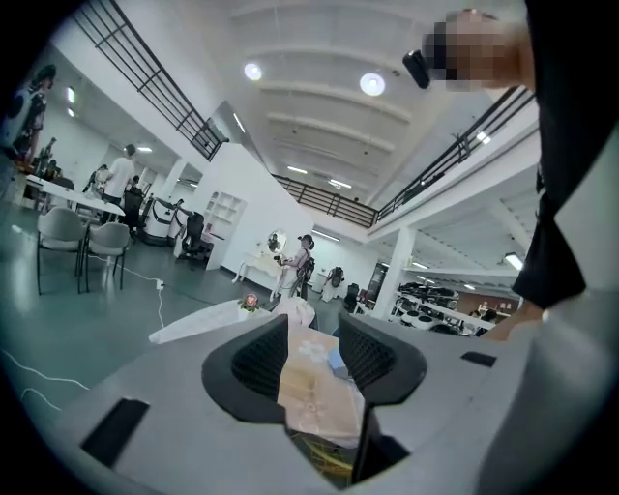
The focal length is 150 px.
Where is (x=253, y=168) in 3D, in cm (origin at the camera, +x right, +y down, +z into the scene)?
(-160.6, -214.1, 361.4)

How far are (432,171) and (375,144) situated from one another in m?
3.42

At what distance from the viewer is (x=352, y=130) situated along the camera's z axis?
4.60 metres

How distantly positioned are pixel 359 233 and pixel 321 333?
450.1 centimetres

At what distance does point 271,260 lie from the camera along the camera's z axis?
3097 millimetres

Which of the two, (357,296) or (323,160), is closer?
(357,296)

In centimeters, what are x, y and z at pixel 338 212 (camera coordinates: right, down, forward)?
(97.3, -121.4, 512.9)

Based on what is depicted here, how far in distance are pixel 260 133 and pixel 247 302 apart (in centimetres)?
729.5

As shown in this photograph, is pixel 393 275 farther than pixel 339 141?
No

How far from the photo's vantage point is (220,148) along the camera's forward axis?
3.76 metres

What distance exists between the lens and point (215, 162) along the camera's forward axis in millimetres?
3677

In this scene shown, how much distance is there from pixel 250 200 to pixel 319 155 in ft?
15.84

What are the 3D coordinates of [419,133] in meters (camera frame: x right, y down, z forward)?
(2.927, -3.064, 2.851)

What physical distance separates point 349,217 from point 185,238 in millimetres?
4854

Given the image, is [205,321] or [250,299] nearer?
[205,321]

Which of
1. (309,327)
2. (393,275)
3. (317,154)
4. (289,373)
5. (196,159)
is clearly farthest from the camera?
(317,154)

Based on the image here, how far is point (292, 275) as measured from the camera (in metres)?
2.37

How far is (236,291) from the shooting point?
2.62 m

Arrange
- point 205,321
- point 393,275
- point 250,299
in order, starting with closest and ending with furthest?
point 205,321 < point 250,299 < point 393,275

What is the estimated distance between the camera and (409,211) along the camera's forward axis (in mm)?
2412

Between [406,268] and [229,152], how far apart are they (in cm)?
550.1

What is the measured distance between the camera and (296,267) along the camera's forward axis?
2.35m

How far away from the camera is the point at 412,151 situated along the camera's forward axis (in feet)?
10.67
